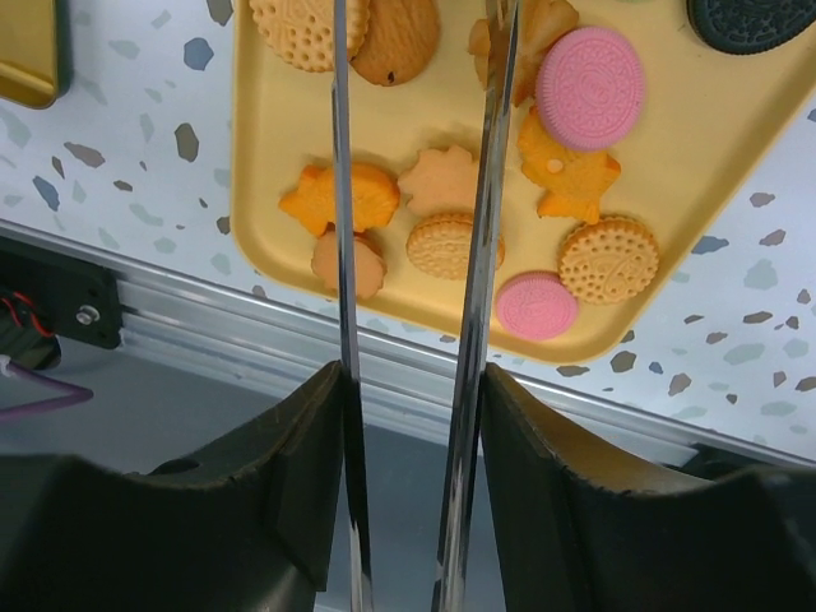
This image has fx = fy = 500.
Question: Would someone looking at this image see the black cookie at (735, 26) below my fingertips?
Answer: No.

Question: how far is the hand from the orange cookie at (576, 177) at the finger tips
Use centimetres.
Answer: 12.3 cm.

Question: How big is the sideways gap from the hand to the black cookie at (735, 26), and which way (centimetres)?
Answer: 11.2 cm to the right.

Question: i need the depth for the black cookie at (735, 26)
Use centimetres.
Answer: 17.4 cm.

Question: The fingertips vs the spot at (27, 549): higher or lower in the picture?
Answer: Higher.

